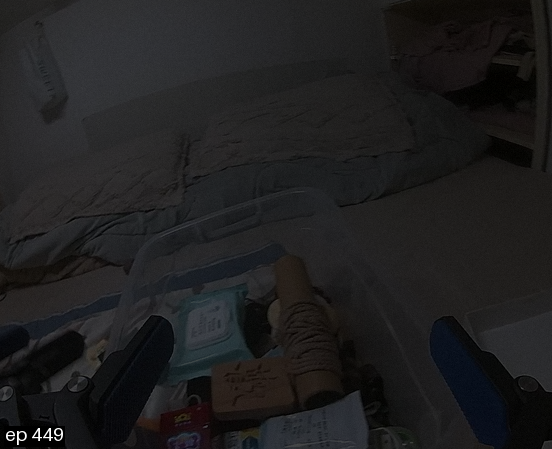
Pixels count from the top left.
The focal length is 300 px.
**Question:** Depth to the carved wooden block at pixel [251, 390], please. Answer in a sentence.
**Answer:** The depth of the carved wooden block at pixel [251, 390] is 0.254 m.

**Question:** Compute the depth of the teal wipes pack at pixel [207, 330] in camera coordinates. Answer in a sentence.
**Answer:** The teal wipes pack at pixel [207, 330] sits 0.341 m from the camera.

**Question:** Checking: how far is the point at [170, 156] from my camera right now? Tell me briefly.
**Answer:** The point at [170, 156] is at a depth of 0.866 m.

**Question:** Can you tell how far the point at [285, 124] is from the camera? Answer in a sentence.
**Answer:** The picture puts the point at [285, 124] at a depth of 0.886 m.

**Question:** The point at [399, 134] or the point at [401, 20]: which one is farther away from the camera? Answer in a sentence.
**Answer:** Of the point at [399, 134] and the point at [401, 20], the one with the larger depth is the point at [401, 20].

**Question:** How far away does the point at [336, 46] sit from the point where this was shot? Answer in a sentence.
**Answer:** Relative to the camera, the point at [336, 46] sits at a depth of 1.173 m.

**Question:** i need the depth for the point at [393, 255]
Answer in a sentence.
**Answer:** From where the picture was taken, the point at [393, 255] is about 0.584 m away.

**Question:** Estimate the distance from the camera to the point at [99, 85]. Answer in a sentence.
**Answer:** The point at [99, 85] has a depth from the camera of 0.997 m.

